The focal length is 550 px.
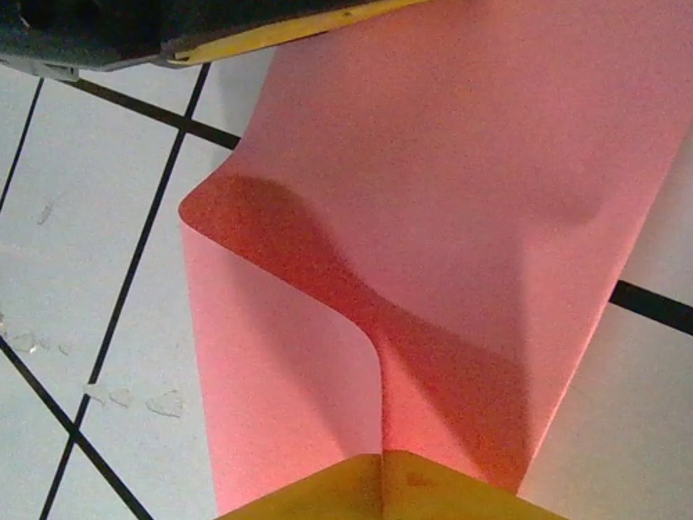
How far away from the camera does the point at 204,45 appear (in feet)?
0.282

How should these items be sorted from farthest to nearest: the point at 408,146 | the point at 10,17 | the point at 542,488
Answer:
the point at 408,146
the point at 542,488
the point at 10,17

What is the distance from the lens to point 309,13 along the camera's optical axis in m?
0.074

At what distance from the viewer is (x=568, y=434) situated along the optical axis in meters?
0.086

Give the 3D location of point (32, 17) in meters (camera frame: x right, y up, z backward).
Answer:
(-0.036, 0.028, -0.065)

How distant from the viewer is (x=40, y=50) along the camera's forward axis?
0.224ft

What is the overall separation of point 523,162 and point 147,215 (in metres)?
0.114

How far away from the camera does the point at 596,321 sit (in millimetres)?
86

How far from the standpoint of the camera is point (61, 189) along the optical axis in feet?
0.653

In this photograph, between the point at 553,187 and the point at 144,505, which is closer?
the point at 553,187

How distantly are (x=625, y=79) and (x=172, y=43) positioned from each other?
0.226 feet

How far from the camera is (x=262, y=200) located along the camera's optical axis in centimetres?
13.0

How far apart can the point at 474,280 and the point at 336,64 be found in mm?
60

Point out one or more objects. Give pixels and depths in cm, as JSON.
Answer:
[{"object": "paper", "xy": [480, 193], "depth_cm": 9.8}]

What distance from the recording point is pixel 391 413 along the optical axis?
0.336 ft

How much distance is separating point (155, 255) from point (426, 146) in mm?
91

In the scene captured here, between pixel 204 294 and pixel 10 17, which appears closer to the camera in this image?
pixel 10 17

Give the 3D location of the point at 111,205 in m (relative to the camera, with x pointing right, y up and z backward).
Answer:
(-0.075, 0.017, -0.178)
